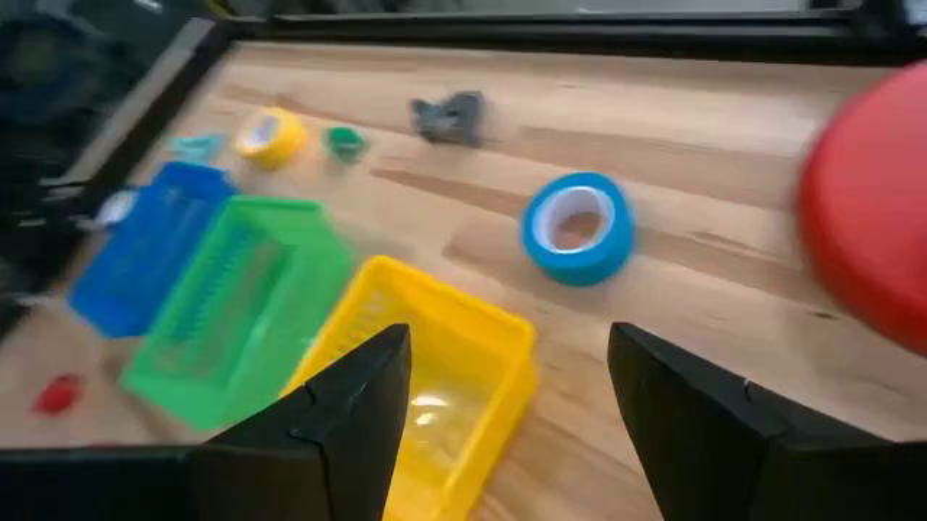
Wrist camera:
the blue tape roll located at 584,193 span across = 60 millimeters
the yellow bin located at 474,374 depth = 271 millimeters
